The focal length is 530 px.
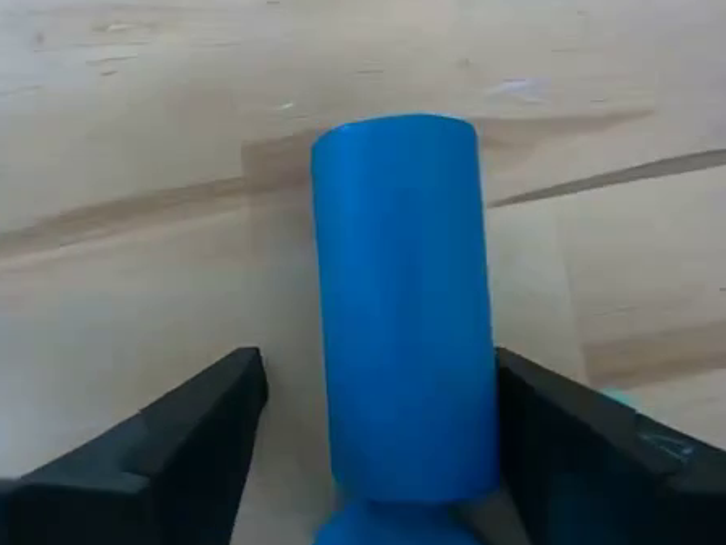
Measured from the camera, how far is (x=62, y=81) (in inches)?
3.95

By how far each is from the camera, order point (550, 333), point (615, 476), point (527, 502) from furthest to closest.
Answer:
point (550, 333) > point (527, 502) > point (615, 476)

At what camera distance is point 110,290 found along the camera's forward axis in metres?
0.100

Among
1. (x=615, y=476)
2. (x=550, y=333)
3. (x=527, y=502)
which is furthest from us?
(x=550, y=333)

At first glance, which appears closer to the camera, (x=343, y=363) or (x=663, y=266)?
(x=343, y=363)

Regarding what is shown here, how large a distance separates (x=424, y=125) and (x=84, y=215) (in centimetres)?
6.9

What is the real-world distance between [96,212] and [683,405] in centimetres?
12.6

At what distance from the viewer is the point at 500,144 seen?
0.109 metres

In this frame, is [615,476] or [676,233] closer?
[615,476]

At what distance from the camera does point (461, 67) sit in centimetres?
10.9

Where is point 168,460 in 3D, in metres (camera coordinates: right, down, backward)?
(-0.023, 0.022, -0.060)

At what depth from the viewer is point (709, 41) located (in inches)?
4.51

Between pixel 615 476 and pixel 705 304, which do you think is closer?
pixel 615 476

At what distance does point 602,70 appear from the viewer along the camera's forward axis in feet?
0.367

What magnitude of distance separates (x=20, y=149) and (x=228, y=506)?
0.262ft

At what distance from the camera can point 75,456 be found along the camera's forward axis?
60 mm

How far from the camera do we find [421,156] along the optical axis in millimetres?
79

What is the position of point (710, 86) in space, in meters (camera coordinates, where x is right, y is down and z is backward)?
(0.072, -0.039, -0.114)

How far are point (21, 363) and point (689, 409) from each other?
13.6 cm

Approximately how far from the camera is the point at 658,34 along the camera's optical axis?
11.3cm

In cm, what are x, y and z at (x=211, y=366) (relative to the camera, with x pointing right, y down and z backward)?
(-2.8, 1.7, -9.3)

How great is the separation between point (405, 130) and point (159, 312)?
5.9 cm

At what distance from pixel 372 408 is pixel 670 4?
0.344 feet
